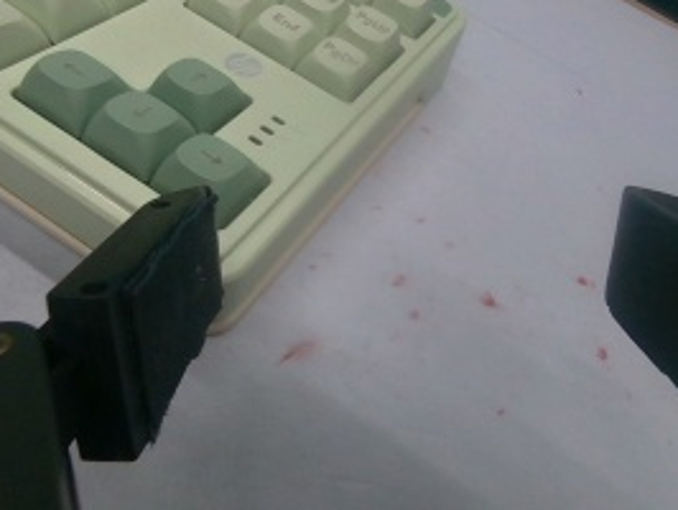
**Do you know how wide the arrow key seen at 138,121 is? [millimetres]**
Around 16 mm

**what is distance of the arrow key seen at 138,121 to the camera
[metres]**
Around 0.119 m

